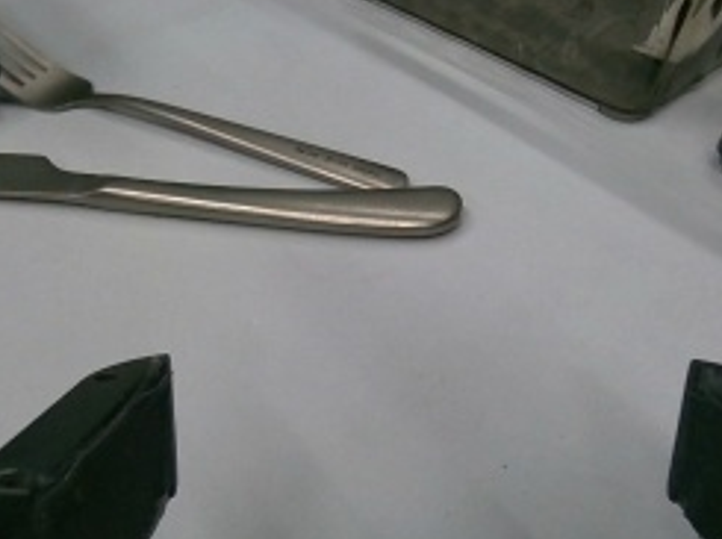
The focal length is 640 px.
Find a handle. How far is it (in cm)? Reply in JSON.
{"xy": [375, 213], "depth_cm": 18.1}
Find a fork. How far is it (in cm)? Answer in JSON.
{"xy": [39, 83], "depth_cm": 24.3}
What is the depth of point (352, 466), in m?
0.136
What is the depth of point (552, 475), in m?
0.132
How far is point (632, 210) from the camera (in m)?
0.182
